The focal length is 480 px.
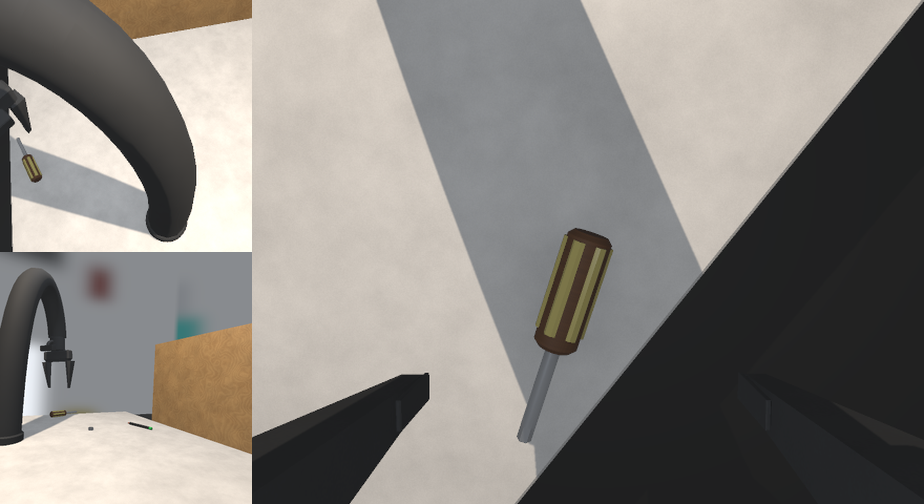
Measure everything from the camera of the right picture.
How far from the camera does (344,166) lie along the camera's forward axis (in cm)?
28.3

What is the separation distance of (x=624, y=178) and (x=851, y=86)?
0.442 feet

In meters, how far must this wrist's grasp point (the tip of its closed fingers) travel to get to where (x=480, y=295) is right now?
0.144

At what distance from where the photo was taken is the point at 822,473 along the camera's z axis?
0.353 ft

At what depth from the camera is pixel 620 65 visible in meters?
0.270

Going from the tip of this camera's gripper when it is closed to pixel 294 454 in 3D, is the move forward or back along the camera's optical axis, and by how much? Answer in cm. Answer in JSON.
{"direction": "back", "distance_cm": 6.8}

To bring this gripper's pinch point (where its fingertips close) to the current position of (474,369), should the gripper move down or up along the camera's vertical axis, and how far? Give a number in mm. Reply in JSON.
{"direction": "down", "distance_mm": 28}

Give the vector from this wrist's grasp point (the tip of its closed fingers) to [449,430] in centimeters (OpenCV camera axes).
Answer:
(-8.6, 6.7, 14.1)

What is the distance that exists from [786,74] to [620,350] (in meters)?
0.184

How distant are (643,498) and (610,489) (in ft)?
0.294

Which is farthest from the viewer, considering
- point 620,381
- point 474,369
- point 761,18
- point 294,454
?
point 620,381

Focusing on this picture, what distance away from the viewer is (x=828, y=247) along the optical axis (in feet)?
3.824

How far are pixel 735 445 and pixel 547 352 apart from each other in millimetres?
1137

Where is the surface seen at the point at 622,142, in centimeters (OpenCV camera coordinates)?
(2.0, -6.3, 27.5)

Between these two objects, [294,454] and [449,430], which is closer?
[294,454]

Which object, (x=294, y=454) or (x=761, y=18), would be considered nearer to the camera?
(x=294, y=454)

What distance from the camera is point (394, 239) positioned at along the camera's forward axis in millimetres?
288

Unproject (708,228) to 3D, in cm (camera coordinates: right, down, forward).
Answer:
(7.0, -1.4, 28.0)

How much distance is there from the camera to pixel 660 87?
271 mm

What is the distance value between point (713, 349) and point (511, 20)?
1.074m

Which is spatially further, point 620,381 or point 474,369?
point 620,381

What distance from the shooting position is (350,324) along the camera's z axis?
11.65 inches

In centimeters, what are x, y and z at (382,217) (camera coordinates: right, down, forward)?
(-12.3, -2.0, 28.7)

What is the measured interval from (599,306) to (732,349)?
1.008m

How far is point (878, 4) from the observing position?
0.261 metres

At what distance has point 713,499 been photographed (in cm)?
126.2

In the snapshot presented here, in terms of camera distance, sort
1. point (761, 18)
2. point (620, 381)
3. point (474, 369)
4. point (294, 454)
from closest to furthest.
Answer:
point (294, 454), point (761, 18), point (474, 369), point (620, 381)
